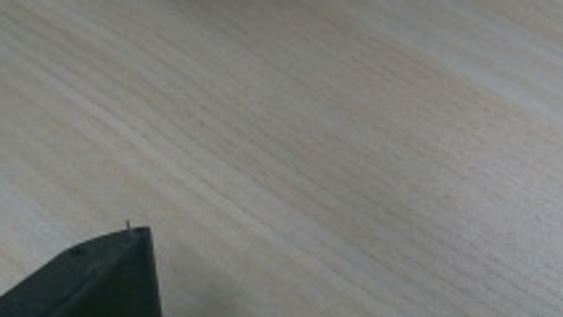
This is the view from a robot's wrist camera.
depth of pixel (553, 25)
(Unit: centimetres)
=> 12.4 cm
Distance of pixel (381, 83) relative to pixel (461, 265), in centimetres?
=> 4.4 cm
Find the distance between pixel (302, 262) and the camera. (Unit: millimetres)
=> 104 mm
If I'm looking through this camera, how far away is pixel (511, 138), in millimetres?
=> 111 mm
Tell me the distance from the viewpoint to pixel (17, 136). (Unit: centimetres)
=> 13.0 cm
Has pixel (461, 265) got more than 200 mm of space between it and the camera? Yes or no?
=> No
